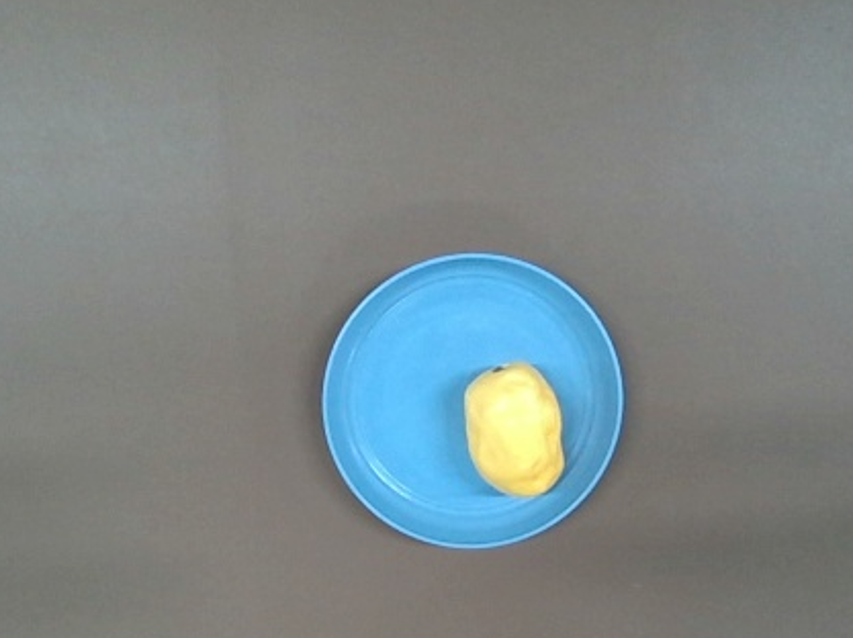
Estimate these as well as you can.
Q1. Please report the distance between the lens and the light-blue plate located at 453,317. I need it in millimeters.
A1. 533mm

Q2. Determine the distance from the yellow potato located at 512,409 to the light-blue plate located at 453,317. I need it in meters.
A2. 0.079m

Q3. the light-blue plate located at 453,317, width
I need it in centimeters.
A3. 20.0cm

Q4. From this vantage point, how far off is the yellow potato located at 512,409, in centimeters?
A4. 50.3cm

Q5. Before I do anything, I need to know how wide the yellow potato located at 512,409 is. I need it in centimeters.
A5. 6.1cm

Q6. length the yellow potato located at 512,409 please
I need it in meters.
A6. 0.086m

